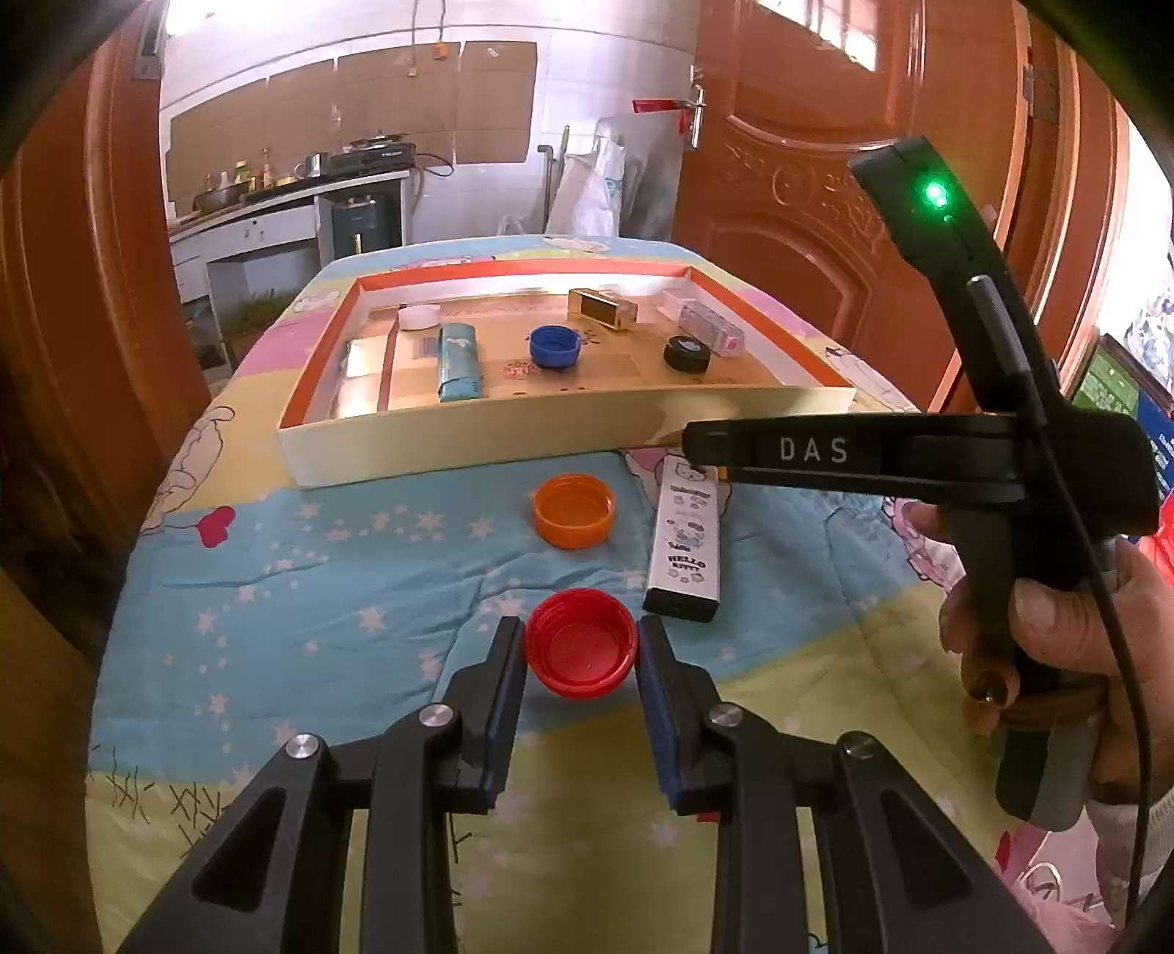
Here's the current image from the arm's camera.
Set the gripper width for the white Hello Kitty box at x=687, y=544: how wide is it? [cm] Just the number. 2.5
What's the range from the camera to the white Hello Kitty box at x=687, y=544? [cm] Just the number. 15.9
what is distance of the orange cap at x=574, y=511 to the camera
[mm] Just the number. 173
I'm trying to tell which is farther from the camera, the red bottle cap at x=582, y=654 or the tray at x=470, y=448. tray
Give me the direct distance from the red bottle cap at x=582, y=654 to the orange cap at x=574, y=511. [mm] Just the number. 69
